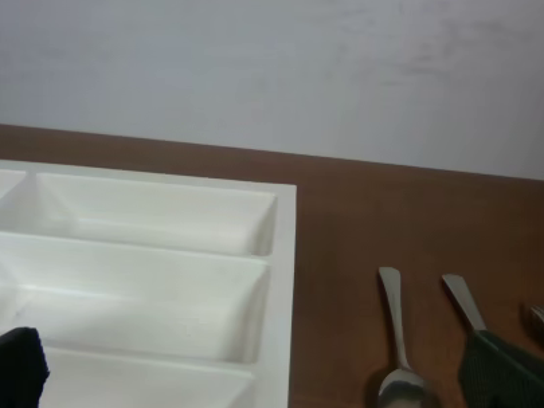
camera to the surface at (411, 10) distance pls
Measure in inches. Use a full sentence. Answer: The surface at (411, 10) has a depth from the camera of 20.6 in.
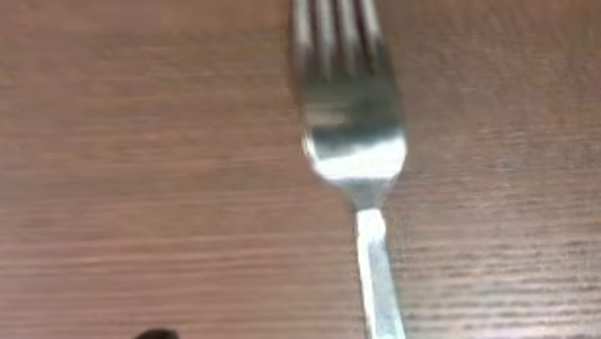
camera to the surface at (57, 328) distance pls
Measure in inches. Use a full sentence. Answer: The surface at (57, 328) has a depth from the camera of 8.4 in.
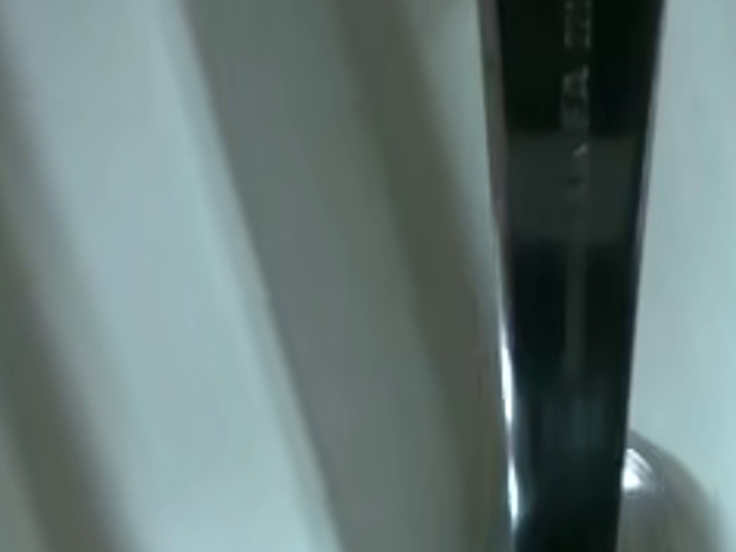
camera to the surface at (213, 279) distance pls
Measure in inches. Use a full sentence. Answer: The surface at (213, 279) has a depth from the camera of 9.2 in.
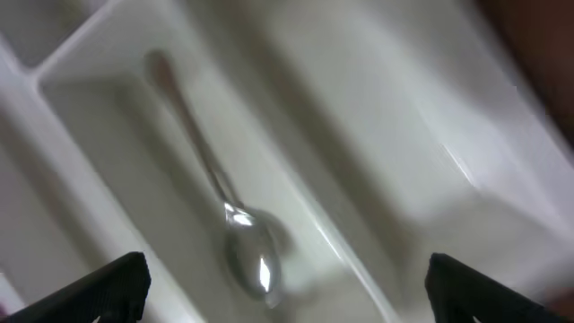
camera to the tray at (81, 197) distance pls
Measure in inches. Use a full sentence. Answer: The tray at (81, 197) has a depth from the camera of 9.3 in.
